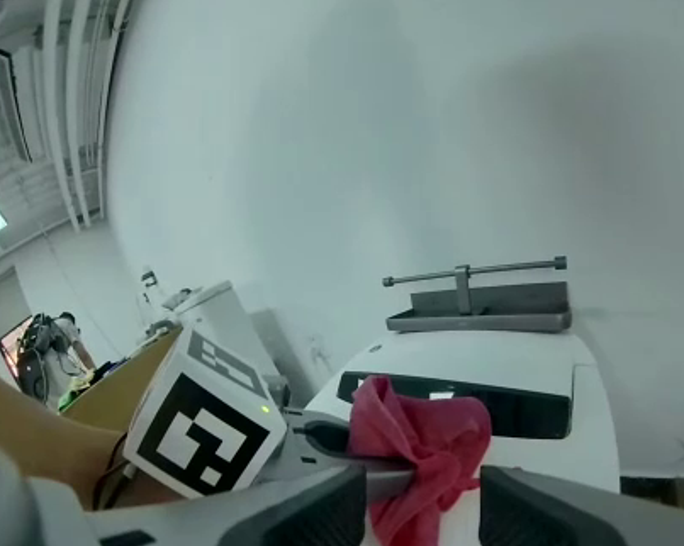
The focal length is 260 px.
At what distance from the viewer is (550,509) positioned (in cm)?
3.4

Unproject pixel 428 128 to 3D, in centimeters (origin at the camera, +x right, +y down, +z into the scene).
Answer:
(12.8, -24.6, 40.1)

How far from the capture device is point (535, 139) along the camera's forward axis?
29.5 centimetres

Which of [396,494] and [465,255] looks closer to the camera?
[396,494]

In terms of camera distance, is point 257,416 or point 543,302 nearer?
point 257,416

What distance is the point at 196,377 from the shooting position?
0.385ft

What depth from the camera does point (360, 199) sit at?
0.534m

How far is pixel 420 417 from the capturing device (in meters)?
0.181

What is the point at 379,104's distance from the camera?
0.446 m

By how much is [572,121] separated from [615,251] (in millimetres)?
198

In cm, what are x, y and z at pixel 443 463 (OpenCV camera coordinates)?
(7.1, 14.3, 14.7)

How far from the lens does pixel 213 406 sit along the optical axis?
0.382 ft

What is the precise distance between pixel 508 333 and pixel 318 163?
51.2 cm

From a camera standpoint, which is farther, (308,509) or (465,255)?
(465,255)

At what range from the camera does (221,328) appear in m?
0.761

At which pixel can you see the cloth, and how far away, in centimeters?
[416, 451], 15.9 centimeters

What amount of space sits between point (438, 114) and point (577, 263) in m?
0.323

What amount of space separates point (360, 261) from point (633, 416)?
661 millimetres
